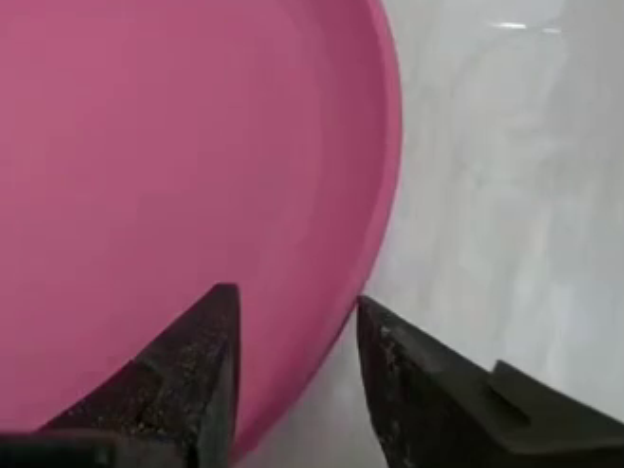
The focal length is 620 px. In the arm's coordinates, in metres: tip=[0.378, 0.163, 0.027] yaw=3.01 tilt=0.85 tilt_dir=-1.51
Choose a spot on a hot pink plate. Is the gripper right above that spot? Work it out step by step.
Hot pink plate: at (10, 110)
Going straight down, the gripper lands at: (301, 333)
Error right in the image ≈ -0.079 m
Error up in the image ≈ 0.067 m
Image right, in the arm's axes = (cos(yaw), sin(yaw)) = (cos(3.01), sin(3.01)) = (-0.991, 0.131)
Image up, in the arm's axes = (-sin(yaw), cos(yaw)) = (-0.131, -0.991)
Move = error right · image right + error up · image up = -0.079 · (-0.991, 0.131) + 0.067 · (-0.131, -0.991) = (0.070, -0.077) m
New position = tip + move = (0.378, 0.163) + (0.070, -0.077) = (0.448, 0.086) m
Distance to move = √(0.070² + (-0.077)²) = 0.104 m
Lined up (within 0.02 m)? 0.104 ≥ 0.02, so no
